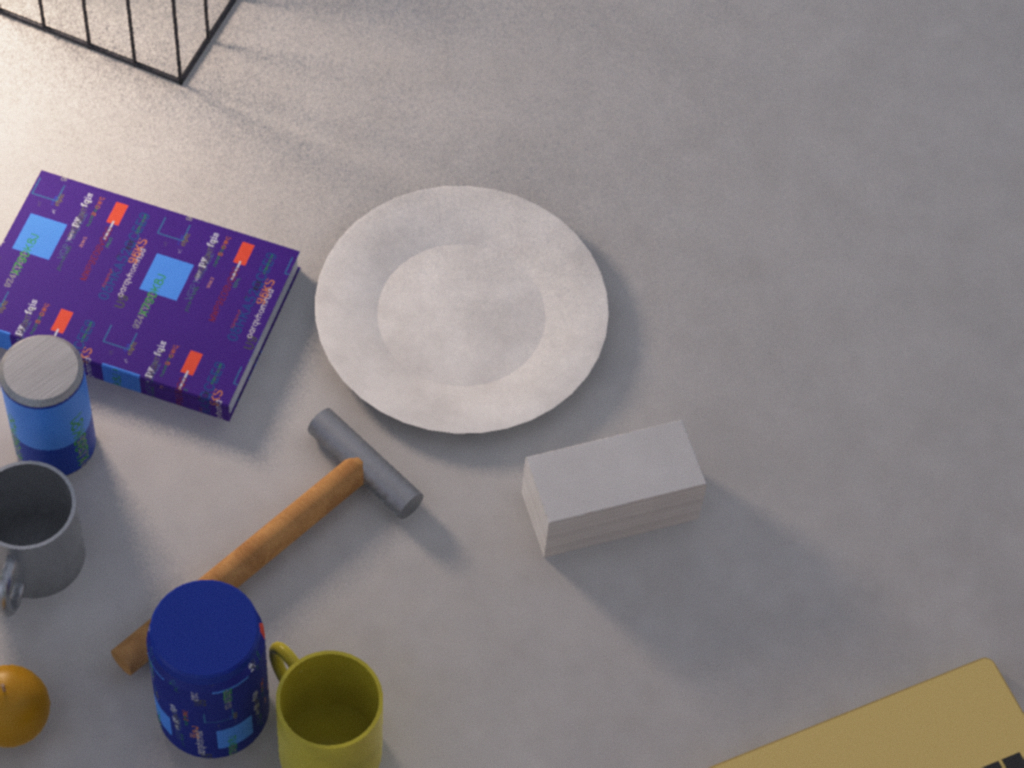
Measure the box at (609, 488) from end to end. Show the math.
True size ≈ 14.3 cm
Opposite edges: (527, 509), (699, 466)
Size in pixels = √((699 - 527)² + (509 - 466)²) = 177 px
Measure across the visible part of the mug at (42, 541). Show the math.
True size ≈ 10.9 cm
Opposite edges: (42, 597), (43, 463)
Size in pixels = √((43 - 42)² + (597 - 463)²) = 134 px
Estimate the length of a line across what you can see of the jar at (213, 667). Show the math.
True size ≈ 8.5 cm
Opposite edges: (151, 677), (266, 660)
Size in pixels = √((266 - 151)² + (677 - 660)²) = 116 px
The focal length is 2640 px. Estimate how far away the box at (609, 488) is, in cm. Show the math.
Depth = focal length × true size / size in pixels = 2640 × 14.3 / 177 = 213.3 cm
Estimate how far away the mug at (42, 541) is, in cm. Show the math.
Depth = focal length × true size / size in pixels = 2640 × 10.9 / 134 = 214.7 cm
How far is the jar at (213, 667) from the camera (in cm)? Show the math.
Depth = focal length × true size / size in pixels = 2640 × 8.5 / 116 = 193.4 cm
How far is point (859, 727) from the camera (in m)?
2.061
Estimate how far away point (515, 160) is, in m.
2.338
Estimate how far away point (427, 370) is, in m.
2.217
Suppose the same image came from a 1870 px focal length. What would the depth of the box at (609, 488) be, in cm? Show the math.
Depth = focal length × true size / size in pixels = 1870 × 14.3 / 177 = 151.1 cm
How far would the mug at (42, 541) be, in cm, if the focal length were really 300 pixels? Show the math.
Depth = focal length × true size / size in pixels = 300 × 10.9 / 134 = 24.4 cm
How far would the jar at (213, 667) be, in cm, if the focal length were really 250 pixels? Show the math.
Depth = focal length × true size / size in pixels = 250 × 8.5 / 116 = 18.3 cm
